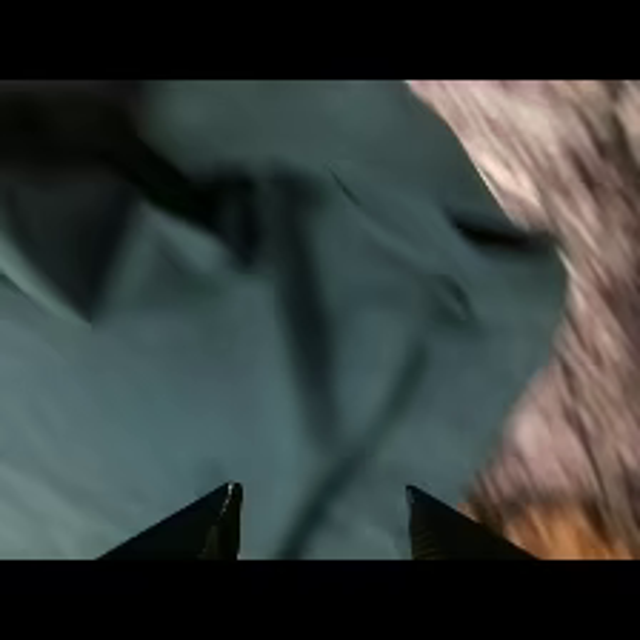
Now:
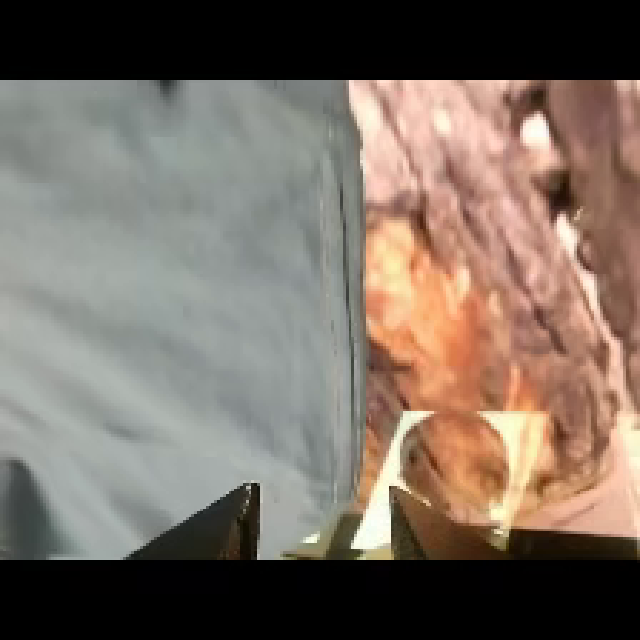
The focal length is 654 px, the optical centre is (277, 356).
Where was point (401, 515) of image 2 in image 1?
on the gripper
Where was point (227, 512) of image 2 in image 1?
on the gripper
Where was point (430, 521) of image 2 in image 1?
on the gripper
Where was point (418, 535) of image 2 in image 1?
on the gripper
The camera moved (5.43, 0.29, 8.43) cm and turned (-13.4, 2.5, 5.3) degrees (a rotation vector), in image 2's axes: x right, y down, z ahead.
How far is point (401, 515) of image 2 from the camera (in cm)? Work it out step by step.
Same point in image 1: it moves with the camera, so can't triangulate
Depth ≈ 17.3 cm
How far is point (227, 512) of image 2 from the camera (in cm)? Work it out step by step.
Same point in image 1: it moves with the camera, so can't triangulate
Depth ≈ 16.9 cm
